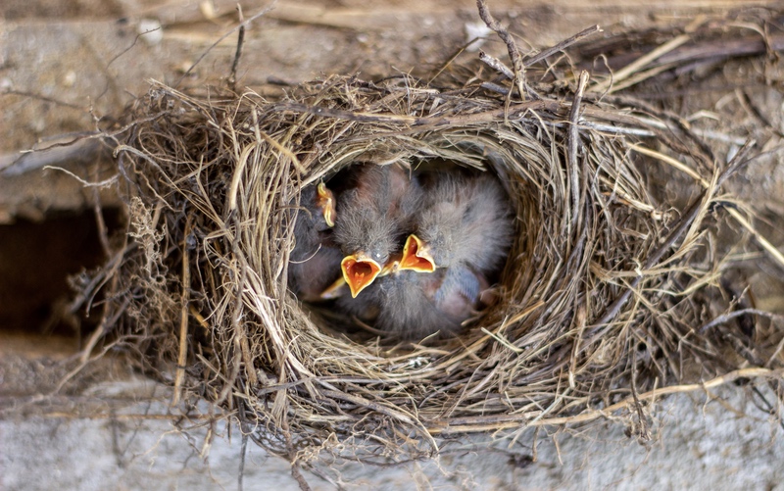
**Question:** The nest cup is how far from the camera? (Unit: cm)
**Answer:** 25

**Question:** Let me check the distance from the baby bird at column 373, row 220 to the nest cup at column 309, row 351. (Unit: cm)
**Answer:** 4

**Question:** Who's farther from the camera here, the point at column 514, row 112 or the point at column 395, row 213?
**Answer:** point at column 395, row 213

**Question:** For the log: distance between the point at column 474, row 114 and the point at column 514, row 112? (Unit: cm)
**Answer:** 1

**Question:** How far away from the viewer does the baby bird at column 373, row 220 sit? (Unit: cm)
**Answer:** 26

**Question:** Depth reading at the point at column 474, row 114? (Unit: cm)
**Answer:** 23

**Question:** need distance the point at column 430, row 382 to the point at column 395, row 213
(Unit: cm)
**Answer:** 5

